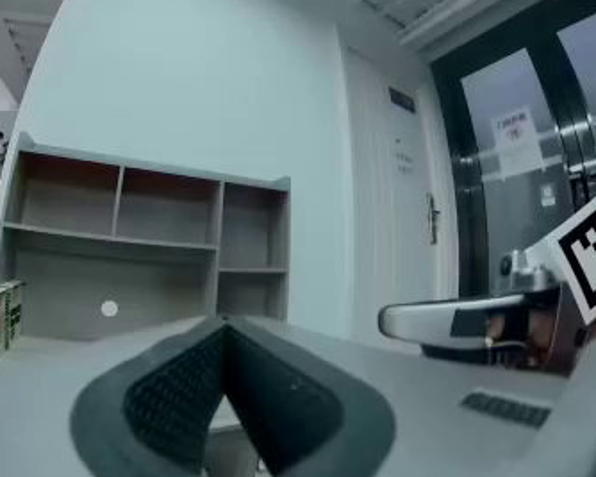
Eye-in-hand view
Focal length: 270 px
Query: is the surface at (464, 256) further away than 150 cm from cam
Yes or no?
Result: Yes
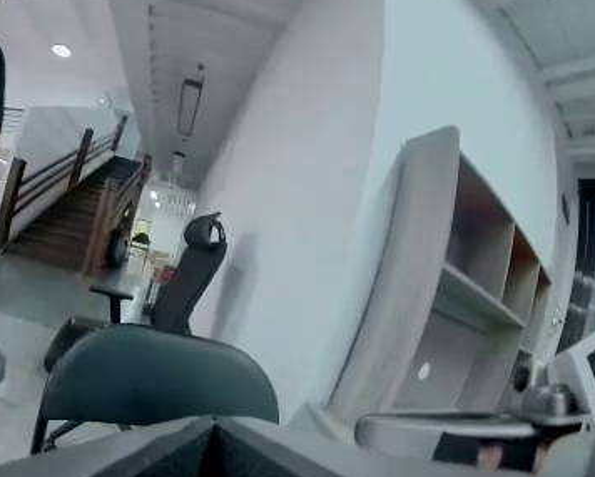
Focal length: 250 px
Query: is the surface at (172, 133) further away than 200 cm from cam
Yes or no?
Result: Yes
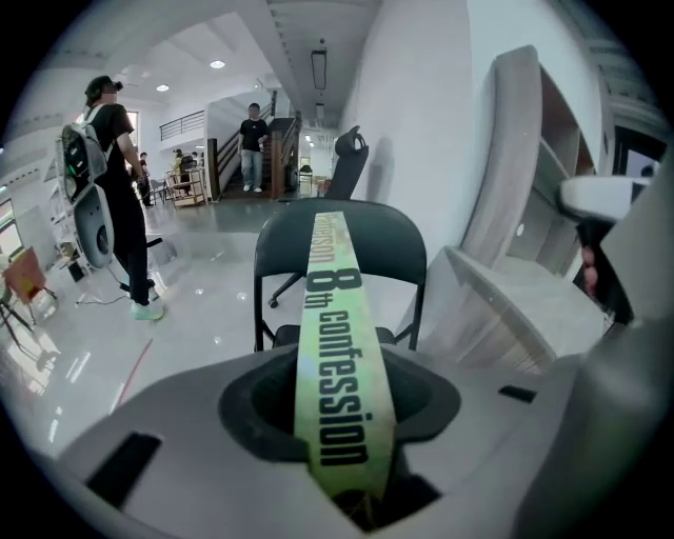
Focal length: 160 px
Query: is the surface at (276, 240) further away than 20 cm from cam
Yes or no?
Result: Yes
